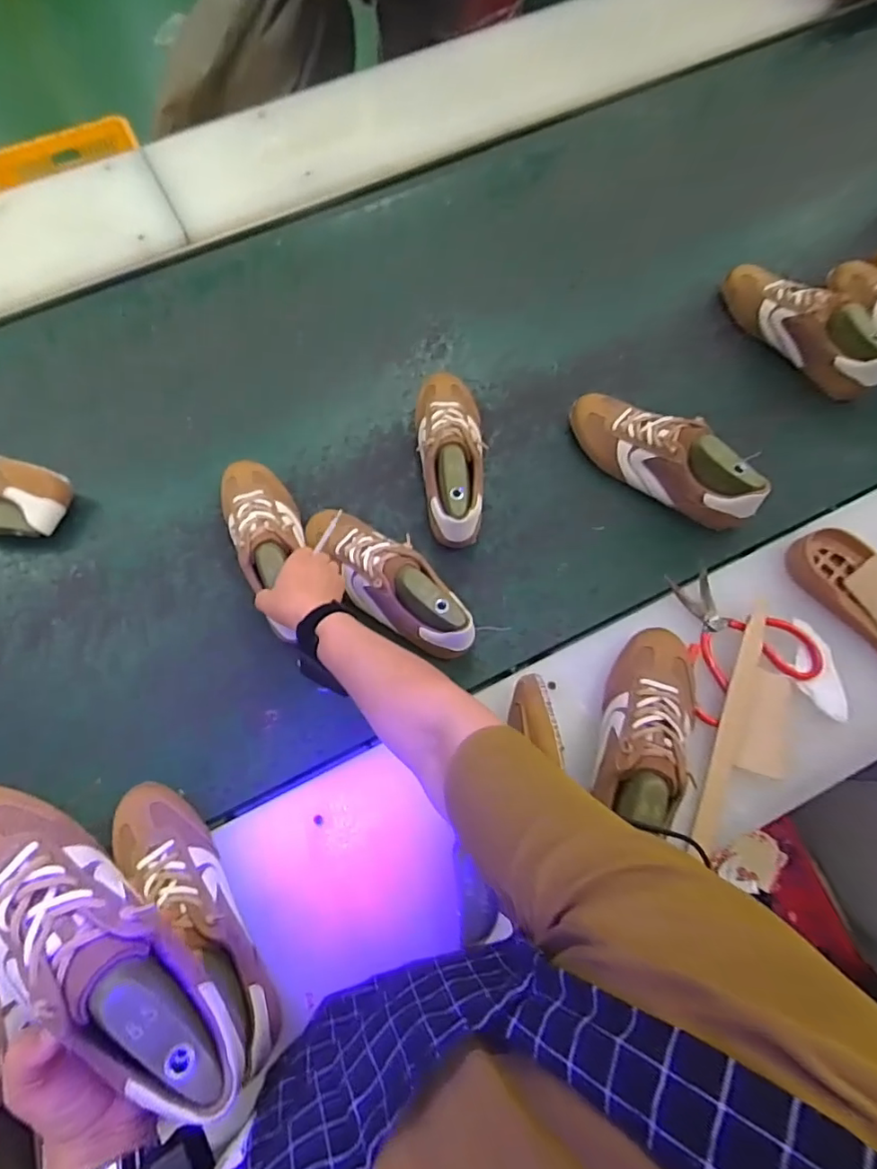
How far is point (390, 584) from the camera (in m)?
0.650
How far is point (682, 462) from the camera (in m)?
0.693
